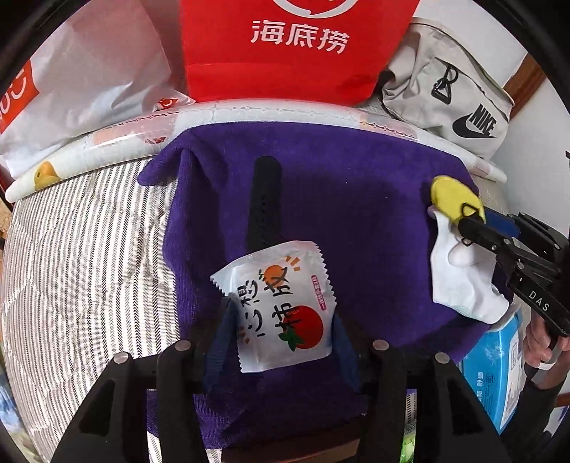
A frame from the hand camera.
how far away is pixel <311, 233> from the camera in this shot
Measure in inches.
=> 6.4 inches, roughly.
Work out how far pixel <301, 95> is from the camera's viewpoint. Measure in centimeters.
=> Maybe 20.9 centimeters.
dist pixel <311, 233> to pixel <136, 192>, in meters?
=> Somewhere around 0.151 meters.
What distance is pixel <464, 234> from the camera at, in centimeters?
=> Somewhere near 14.1 centimeters.
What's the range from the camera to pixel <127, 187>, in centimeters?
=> Somewhere near 15.2 centimeters.
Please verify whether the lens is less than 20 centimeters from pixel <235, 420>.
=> Yes.
